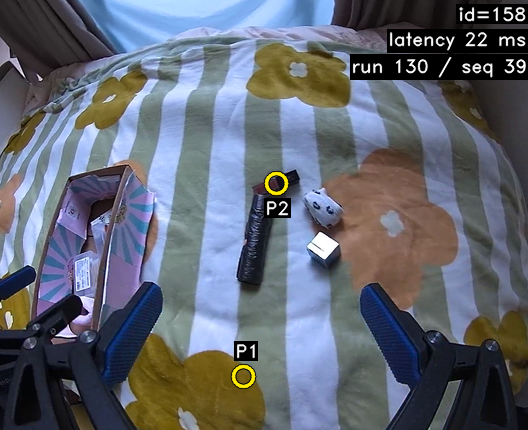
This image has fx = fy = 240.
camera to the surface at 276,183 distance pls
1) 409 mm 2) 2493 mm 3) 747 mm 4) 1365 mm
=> 1)
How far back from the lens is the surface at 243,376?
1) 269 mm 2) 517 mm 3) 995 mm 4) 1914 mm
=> 1)
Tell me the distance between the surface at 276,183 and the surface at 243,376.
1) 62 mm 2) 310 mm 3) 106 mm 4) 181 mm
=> 2)
